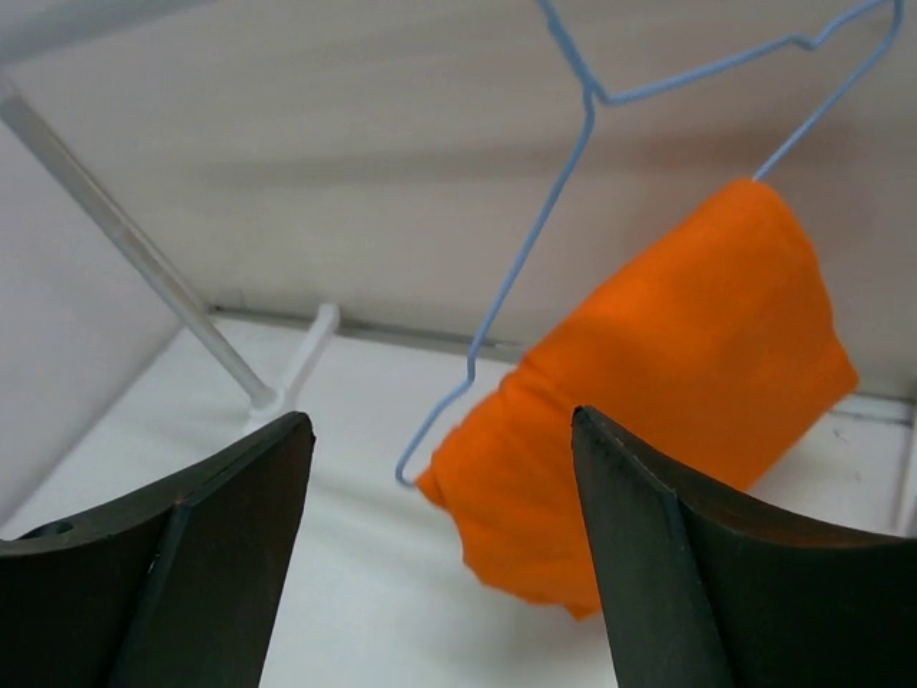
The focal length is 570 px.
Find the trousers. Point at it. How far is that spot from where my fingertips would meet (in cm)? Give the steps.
Where the fingertips would meet: at (441, 421), depth ≈ 14.9 cm
Trousers: at (674, 389), depth ≈ 34.0 cm
Ahead = object depth - fingertip depth = 34.0 - 14.9 = 19.1 cm
Right of the fingertips ≈ 13.3 cm
Down from the fingertips ≈ 0.5 cm
Total distance = sqrt(ahead^2 + right^2 + down^2) = sqrt(19.1^2 + 13.3^2 + 0.5^2) = 23.3 cm
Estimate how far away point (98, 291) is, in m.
0.889
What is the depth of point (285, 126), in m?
0.615
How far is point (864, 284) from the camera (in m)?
0.465
